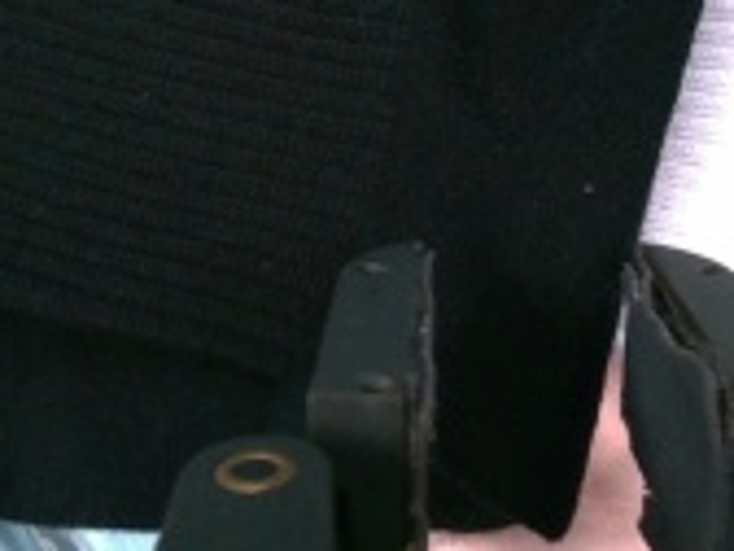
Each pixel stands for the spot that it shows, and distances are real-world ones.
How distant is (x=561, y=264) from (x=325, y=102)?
4.4 cm

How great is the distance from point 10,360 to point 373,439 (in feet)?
0.278

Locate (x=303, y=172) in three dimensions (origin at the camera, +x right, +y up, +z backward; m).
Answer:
(-0.008, 0.014, -0.126)

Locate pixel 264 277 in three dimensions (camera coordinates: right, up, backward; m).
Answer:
(-0.012, 0.000, -0.118)

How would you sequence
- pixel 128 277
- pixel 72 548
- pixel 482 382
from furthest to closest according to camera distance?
pixel 72 548
pixel 128 277
pixel 482 382

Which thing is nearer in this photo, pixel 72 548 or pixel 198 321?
pixel 198 321

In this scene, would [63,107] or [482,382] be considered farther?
[63,107]

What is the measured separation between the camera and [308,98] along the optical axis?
0.131 metres

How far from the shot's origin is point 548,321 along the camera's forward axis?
0.104 m

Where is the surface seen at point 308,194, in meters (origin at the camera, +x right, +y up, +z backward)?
(-0.007, 0.010, -0.123)

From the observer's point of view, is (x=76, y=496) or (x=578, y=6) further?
(x=76, y=496)

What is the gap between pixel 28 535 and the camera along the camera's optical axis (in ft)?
0.554

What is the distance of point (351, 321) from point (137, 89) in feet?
0.210

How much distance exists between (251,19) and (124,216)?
33 millimetres

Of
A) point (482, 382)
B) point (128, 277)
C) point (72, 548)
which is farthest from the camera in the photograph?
point (72, 548)

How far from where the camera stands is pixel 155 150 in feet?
0.427

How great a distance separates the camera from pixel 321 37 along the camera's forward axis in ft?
0.435

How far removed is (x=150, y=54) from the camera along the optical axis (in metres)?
0.133

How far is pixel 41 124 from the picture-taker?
0.432ft

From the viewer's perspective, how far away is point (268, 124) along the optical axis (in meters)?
0.130

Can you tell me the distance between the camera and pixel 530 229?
10.5cm

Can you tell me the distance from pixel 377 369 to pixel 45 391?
7.9cm

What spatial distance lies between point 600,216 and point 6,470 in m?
0.091
